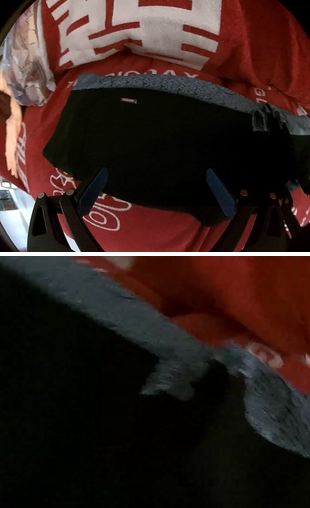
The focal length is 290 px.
In the real scene, the point at <289, 339> and the point at <25, 257> are separated by 20.5 cm, point to point.
For the point at <25, 257> versus the point at <132, 276>, the deeper object is the point at <132, 276>.
Looking through the camera, the point at <151, 292> is about 25.2 cm away.
The Euclidean distance from the point at <27, 257> to the point at <151, 292> measures 11.3 cm.
The nearer to the camera, of the point at <261, 289> and the point at <37, 380>, is the point at <37, 380>.
The estimated depth of the point at <27, 257> from the camera is 17.6 cm.
